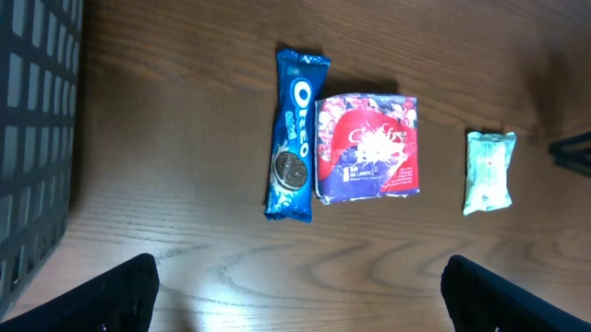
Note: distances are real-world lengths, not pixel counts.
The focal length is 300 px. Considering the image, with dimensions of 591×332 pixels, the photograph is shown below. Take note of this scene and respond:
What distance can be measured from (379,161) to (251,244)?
0.600 ft

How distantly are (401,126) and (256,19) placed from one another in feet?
0.68

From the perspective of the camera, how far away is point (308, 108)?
336 mm

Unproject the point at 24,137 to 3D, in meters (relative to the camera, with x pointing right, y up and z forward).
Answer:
(-0.167, 0.018, 0.181)

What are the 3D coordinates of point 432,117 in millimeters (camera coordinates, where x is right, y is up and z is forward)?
(198, 72, 438)

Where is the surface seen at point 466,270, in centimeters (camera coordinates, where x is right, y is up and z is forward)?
(4.8, -2.9, 8.4)

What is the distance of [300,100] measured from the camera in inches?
13.16

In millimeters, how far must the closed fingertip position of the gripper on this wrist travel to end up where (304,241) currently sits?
301

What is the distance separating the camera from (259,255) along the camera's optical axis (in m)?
0.37

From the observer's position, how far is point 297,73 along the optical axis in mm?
335

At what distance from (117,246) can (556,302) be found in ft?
2.52

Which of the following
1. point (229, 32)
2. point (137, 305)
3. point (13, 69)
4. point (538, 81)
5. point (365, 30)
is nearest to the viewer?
point (137, 305)

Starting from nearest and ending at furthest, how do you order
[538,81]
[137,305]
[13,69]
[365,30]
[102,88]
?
[137,305], [13,69], [102,88], [365,30], [538,81]

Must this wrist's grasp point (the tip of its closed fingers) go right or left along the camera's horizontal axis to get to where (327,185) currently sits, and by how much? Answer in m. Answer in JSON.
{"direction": "right", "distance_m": 0.034}

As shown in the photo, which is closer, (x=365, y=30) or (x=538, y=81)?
(x=365, y=30)

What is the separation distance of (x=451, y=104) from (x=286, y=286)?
353mm

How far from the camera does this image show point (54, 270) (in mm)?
301

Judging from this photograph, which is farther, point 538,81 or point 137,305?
point 538,81

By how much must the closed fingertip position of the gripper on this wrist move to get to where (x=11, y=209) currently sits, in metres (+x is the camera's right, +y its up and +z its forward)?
(-0.165, 0.009, 0.077)

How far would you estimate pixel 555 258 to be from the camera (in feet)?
1.87

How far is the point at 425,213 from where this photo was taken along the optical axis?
1.482 feet

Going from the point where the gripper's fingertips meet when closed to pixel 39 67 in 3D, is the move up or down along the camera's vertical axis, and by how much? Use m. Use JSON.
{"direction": "up", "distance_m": 0.098}

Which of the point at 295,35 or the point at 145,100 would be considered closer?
the point at 145,100

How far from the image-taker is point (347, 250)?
0.41 m

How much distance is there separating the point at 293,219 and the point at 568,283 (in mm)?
604

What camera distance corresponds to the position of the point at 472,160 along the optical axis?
1.502 feet

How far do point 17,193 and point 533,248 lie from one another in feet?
2.35
